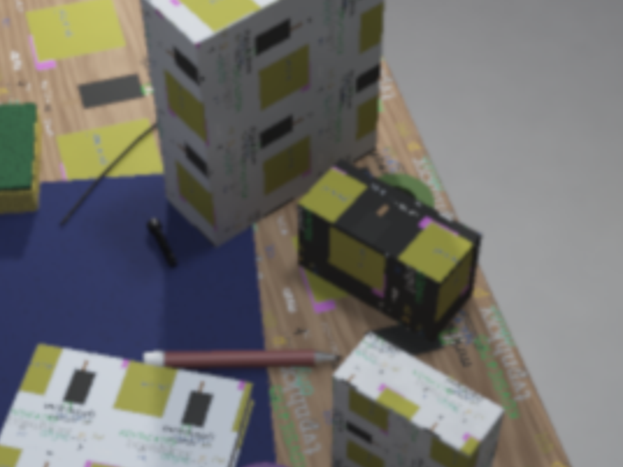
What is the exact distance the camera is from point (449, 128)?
239.8cm

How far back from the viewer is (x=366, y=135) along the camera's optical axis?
1.140 m

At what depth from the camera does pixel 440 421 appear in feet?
2.546

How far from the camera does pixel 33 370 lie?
3.255ft

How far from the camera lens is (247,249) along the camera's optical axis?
3.596ft

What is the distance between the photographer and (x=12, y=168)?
1.109 metres

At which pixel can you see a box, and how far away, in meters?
(266, 66), 0.993 meters

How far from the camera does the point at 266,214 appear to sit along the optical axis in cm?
111.5

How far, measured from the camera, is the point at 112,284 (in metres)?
1.074

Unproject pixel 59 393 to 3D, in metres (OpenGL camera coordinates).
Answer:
(-0.184, -0.117, -0.979)
